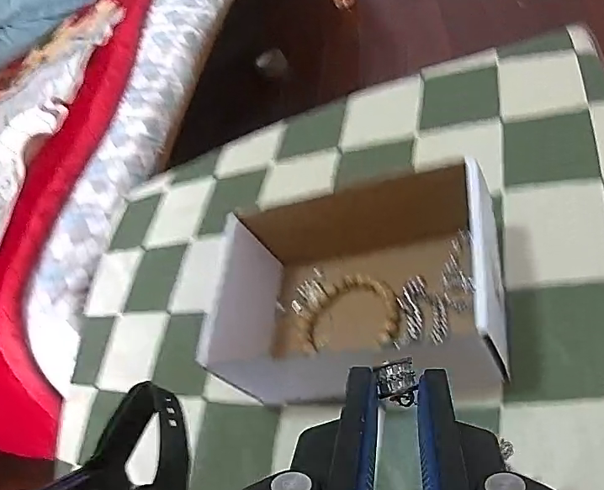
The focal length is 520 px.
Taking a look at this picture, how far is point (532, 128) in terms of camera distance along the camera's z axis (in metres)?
0.382

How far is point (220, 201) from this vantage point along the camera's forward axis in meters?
0.529

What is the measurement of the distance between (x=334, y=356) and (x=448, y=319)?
9.4cm

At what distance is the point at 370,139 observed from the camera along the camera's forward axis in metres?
0.467

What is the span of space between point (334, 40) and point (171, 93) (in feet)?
2.680

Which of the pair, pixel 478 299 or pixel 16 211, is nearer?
pixel 478 299

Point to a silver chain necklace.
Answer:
(397, 373)

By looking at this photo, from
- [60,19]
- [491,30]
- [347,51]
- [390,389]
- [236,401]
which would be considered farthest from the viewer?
[60,19]

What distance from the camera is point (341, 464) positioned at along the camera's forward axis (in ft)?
0.275

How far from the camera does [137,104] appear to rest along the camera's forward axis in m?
0.808

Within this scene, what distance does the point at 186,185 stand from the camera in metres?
0.582

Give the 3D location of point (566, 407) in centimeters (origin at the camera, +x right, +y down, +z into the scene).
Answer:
(14.8, 9.4, 25.9)

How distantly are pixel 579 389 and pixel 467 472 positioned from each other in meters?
0.228

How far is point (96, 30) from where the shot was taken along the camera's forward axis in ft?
3.654

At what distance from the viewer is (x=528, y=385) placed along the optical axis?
0.913 feet

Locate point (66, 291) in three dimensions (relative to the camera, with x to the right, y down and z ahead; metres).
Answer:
(-0.292, 0.055, 0.591)

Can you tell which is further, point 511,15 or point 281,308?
point 511,15

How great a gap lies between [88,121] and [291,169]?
0.462 metres
